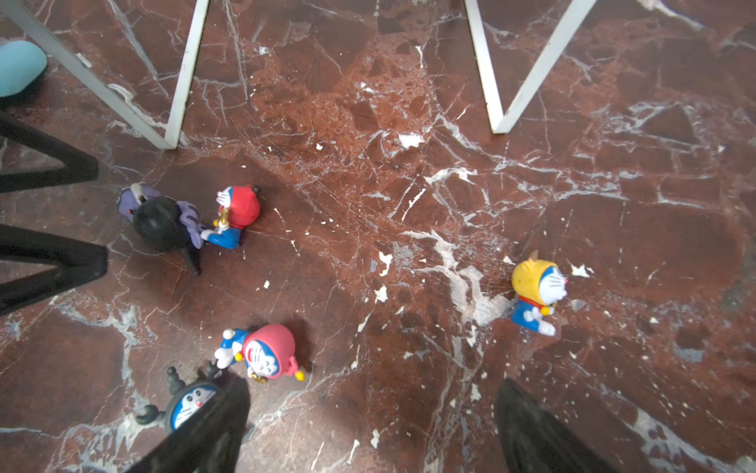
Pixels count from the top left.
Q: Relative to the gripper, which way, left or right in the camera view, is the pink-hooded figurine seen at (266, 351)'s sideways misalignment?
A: left
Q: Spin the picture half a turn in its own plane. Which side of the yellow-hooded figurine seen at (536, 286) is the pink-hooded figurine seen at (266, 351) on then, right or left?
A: right
